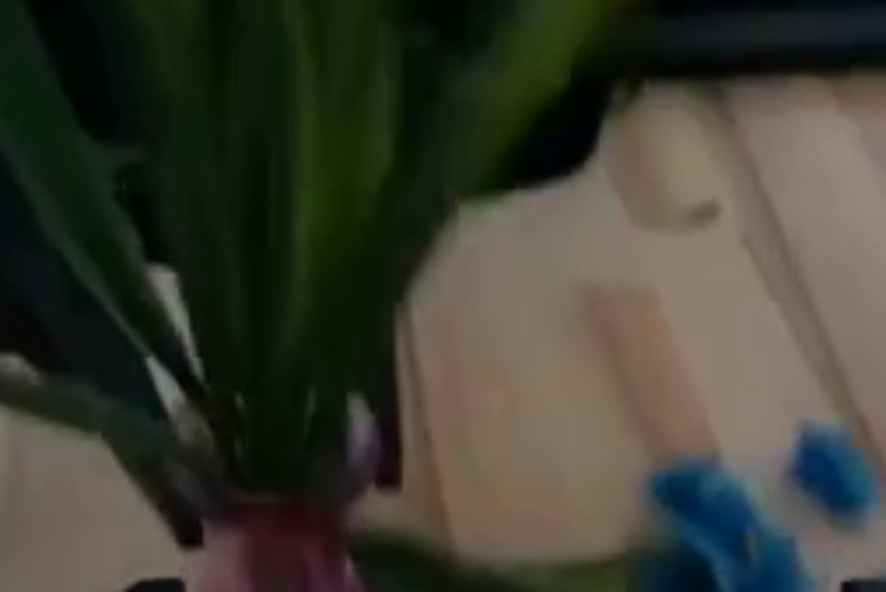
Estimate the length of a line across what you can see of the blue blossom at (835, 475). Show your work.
Physical span ~ 3.1 cm
Endpoints: (799, 438), (870, 510)
Span in the image = sqrt((870 - 799)**2 + (510 - 438)**2) = 101 px
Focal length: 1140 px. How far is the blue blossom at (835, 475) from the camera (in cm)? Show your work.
Distance from the camera = focal length * physical span / span in the image = 1140 * 3.1 / 101 = 35.0 cm
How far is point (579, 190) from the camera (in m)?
0.460
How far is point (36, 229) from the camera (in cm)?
18.9
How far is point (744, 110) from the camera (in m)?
0.501
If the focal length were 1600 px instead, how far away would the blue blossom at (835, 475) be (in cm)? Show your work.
Distance from the camera = focal length * physical span / span in the image = 1600 * 3.1 / 101 = 49.1 cm
